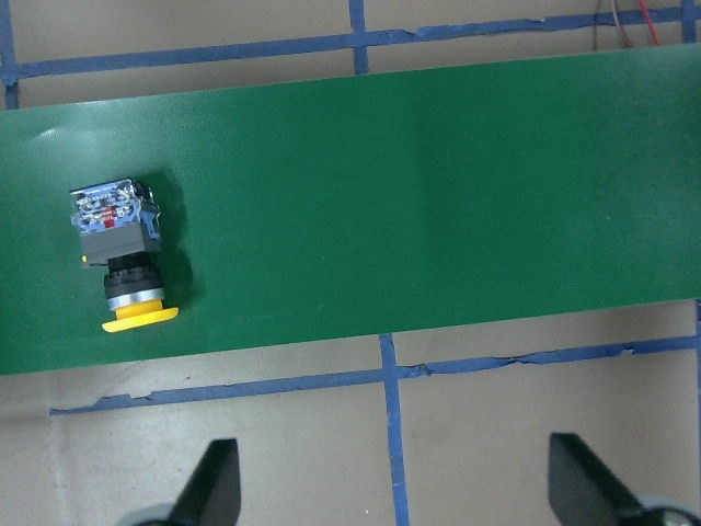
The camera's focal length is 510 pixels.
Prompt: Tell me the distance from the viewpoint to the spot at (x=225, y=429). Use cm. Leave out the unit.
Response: 37.9

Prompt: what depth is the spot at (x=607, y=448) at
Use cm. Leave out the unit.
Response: 39.0

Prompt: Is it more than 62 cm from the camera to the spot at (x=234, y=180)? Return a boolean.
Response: False

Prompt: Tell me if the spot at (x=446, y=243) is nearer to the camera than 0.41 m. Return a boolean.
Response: True

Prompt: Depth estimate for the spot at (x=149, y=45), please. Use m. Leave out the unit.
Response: 0.352

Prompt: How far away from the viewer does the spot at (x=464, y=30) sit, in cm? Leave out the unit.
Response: 35.8

